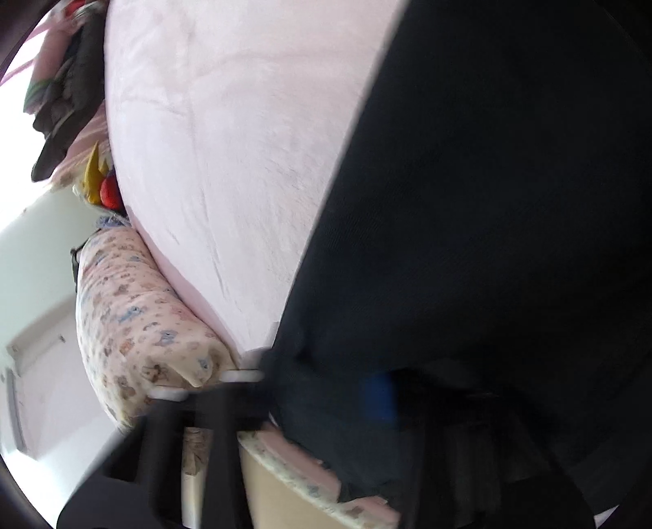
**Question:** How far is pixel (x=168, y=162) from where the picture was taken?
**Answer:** 19.2 cm.

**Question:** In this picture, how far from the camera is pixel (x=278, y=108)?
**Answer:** 8.4 cm.

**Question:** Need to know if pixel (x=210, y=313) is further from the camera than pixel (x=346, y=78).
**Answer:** Yep.

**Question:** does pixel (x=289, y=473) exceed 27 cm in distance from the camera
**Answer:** Yep.

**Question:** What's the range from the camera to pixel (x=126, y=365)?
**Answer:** 27.4 cm.

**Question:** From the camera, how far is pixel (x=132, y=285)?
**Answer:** 41.1 cm.

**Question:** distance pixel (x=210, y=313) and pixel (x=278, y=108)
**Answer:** 32.7 cm.

